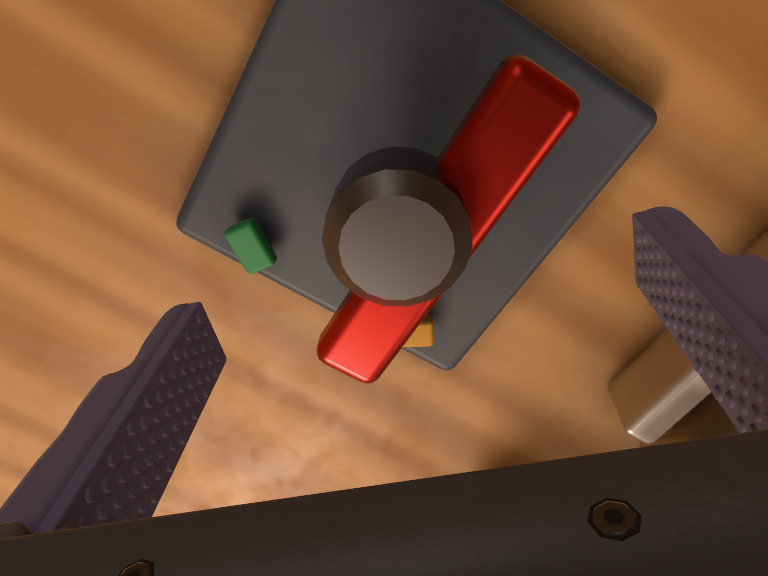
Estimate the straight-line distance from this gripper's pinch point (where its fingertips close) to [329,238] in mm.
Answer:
43

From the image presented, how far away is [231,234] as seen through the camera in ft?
0.803

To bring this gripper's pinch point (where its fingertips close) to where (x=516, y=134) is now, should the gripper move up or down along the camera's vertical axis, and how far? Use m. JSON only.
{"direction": "up", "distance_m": 0.048}

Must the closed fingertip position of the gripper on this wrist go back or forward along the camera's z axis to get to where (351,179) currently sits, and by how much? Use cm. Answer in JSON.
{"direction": "forward", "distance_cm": 3.0}

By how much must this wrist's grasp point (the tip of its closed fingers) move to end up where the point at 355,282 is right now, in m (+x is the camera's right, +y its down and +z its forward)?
(-0.016, -0.003, 0.034)

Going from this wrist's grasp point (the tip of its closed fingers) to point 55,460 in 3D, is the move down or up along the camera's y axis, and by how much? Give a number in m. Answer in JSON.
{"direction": "down", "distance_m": 0.031}

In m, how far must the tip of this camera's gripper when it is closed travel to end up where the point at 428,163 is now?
0.054

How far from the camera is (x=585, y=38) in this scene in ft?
0.742

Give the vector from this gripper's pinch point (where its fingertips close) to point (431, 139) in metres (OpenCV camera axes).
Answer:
(0.012, -0.060, 0.081)

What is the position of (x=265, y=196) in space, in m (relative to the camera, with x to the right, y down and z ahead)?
(-0.050, -0.039, 0.249)

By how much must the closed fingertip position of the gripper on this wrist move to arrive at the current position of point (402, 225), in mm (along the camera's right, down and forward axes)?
(-2, -20, 24)

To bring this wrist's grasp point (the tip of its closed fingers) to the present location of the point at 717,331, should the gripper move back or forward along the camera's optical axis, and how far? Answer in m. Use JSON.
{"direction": "back", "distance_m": 0.053}

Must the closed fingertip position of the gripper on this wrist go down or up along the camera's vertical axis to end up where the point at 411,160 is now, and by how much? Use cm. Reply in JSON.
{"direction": "up", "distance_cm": 4.1}

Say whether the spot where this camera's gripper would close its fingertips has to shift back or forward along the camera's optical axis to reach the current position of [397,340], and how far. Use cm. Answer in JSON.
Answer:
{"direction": "forward", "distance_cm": 6.4}

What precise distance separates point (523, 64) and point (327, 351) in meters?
0.120

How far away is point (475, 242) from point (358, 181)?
0.047 meters

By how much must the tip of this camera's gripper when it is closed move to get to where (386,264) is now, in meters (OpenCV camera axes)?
(-0.007, -0.008, 0.031)

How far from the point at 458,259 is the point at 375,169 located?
3.8 centimetres

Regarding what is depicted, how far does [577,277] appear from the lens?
27.6 cm

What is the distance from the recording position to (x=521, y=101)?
0.173m
